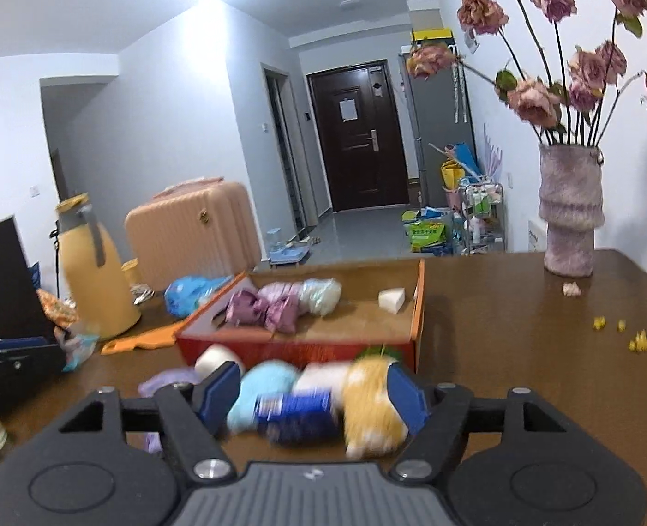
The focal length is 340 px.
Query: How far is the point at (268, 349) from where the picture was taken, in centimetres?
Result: 39.3 centimetres.
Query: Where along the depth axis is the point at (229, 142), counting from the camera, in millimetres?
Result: 2847 millimetres.
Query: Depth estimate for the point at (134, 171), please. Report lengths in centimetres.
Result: 319.4 centimetres.
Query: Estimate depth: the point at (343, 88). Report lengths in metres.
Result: 4.456 metres.
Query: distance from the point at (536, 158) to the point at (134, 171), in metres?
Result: 3.572 metres.
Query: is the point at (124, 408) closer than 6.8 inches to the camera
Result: Yep.
